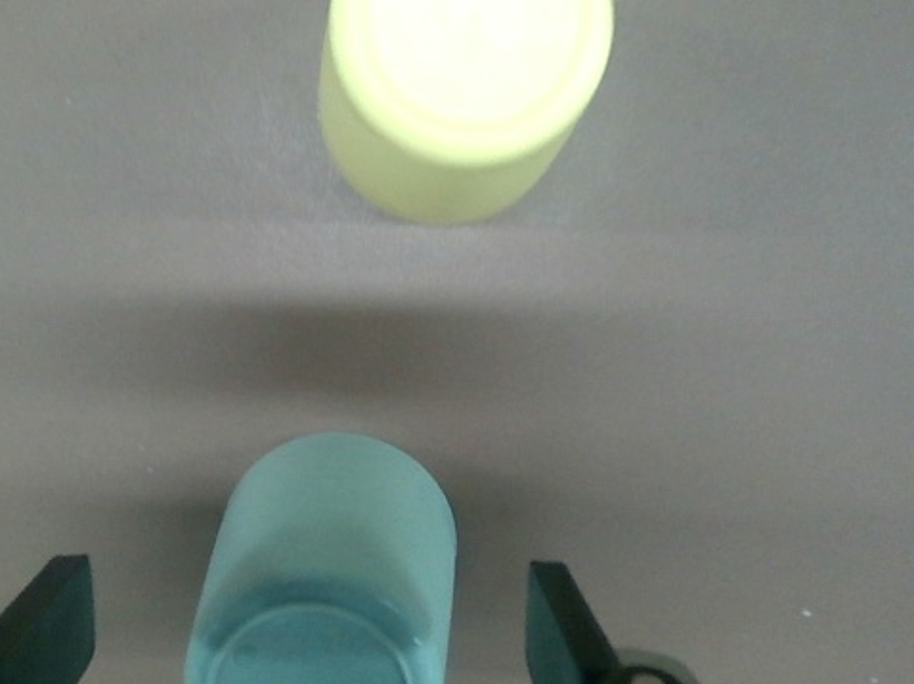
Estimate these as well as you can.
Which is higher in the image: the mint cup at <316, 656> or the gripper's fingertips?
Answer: The gripper's fingertips
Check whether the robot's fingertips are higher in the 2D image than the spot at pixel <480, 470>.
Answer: No
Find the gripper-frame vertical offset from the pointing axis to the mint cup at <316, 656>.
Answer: Down: 0.6 cm
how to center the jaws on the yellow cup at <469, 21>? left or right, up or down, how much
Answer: Right: 3.1 cm and up: 11.7 cm
